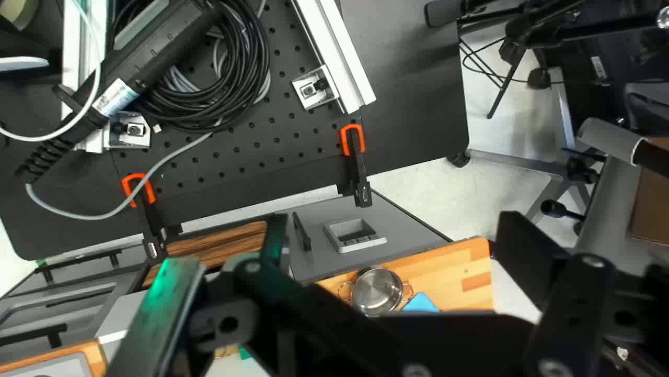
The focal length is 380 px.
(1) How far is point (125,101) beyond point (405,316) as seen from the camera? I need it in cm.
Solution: approximately 33.0 centimetres
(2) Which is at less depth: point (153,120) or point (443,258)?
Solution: point (153,120)
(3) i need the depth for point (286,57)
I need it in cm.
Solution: approximately 51.1 centimetres
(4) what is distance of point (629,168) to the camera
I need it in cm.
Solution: approximately 102.4 centimetres
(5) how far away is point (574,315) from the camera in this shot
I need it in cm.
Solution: approximately 8.7 centimetres
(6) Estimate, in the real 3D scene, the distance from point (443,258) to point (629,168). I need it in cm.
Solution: approximately 65.5 centimetres
